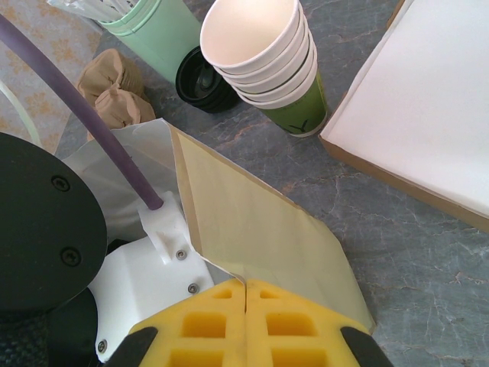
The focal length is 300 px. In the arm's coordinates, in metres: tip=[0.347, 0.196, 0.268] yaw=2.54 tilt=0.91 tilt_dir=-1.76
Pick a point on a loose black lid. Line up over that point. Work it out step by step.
Loose black lid: at (202, 80)
Where the gripper would land: (359, 290)
Offset right in the image ≈ -0.176 m
Offset up in the image ≈ 0.289 m
Image right, in the arm's axes = (cos(yaw), sin(yaw)) = (cos(2.54), sin(2.54)) = (-0.824, 0.566)
Image up, in the arm's axes = (-sin(yaw), cos(yaw)) = (-0.566, -0.824)
Move = offset right * image right + offset up * image up = -0.176 * (-0.824, 0.566) + 0.289 * (-0.566, -0.824) = (-0.019, -0.338) m
Goal = tip + move = (0.347, 0.196) + (-0.019, -0.338) = (0.328, -0.142) m
Distance to move = sqrt((-0.019)^2 + (-0.338)^2) = 0.339 m
Lined up before moving (within 0.02 m)? 0.339 >= 0.02, so no
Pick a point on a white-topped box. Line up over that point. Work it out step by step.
White-topped box: at (428, 115)
Where the gripper would land: (359, 290)
Offset right in the image ≈ 0.087 m
Offset up in the image ≈ 0.154 m
Image right, in the arm's axes = (cos(yaw), sin(yaw)) = (cos(2.54), sin(2.54)) = (-0.824, 0.566)
Image up, in the arm's axes = (-sin(yaw), cos(yaw)) = (-0.566, -0.824)
Move = offset right * image right + offset up * image up = 0.087 * (-0.824, 0.566) + 0.154 * (-0.566, -0.824) = (-0.159, -0.078) m
Goal = tip + move = (0.347, 0.196) + (-0.159, -0.078) = (0.188, 0.118) m
Distance to move = sqrt((-0.159)^2 + (-0.078)^2) = 0.177 m
Lined up before moving (within 0.02 m)? 0.177 >= 0.02, so no
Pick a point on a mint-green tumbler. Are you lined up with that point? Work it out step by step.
Mint-green tumbler: at (153, 31)
Where the gripper would land: (359, 290)
Offset right in the image ≈ -0.204 m
Offset up in the image ≈ 0.325 m
Image right, in the arm's axes = (cos(yaw), sin(yaw)) = (cos(2.54), sin(2.54)) = (-0.824, 0.566)
Image up, in the arm's axes = (-sin(yaw), cos(yaw)) = (-0.566, -0.824)
Move = offset right * image right + offset up * image up = -0.204 * (-0.824, 0.566) + 0.325 * (-0.566, -0.824) = (-0.016, -0.383) m
Goal = tip + move = (0.347, 0.196) + (-0.016, -0.383) = (0.331, -0.187) m
Distance to move = sqrt((-0.016)^2 + (-0.383)^2) = 0.383 m
Lined up (within 0.02 m)? 0.383 >= 0.02, so no
